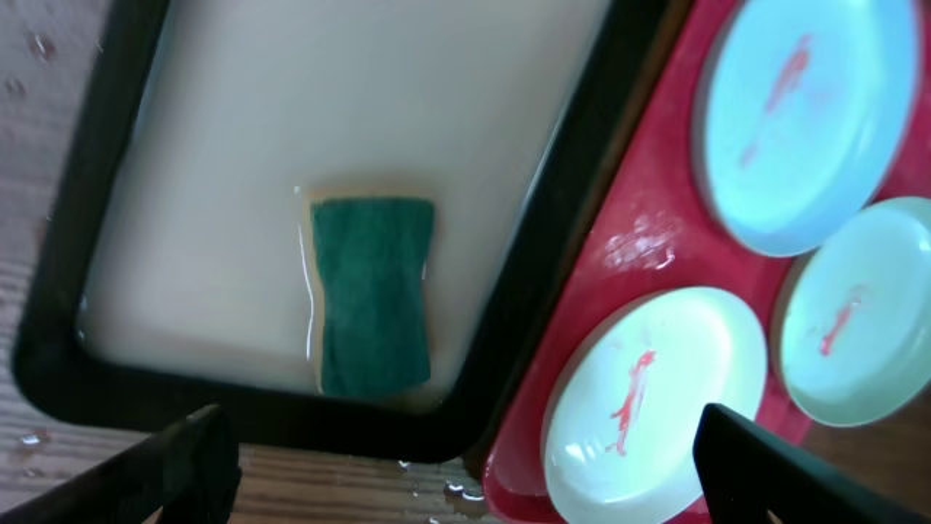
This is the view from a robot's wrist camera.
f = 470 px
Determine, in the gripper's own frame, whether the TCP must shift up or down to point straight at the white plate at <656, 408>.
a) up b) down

b

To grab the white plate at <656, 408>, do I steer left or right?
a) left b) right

b

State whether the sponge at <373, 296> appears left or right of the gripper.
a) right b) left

b

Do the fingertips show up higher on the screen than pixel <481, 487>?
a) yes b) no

a

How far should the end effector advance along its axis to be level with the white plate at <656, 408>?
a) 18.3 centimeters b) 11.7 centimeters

a

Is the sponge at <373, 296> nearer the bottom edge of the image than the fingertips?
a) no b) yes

a

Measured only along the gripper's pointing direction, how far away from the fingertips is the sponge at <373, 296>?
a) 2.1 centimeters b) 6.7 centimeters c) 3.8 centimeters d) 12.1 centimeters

d

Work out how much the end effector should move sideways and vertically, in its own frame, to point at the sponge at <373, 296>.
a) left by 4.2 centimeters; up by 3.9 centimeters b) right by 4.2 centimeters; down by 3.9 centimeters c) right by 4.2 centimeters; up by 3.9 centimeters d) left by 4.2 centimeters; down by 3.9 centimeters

d

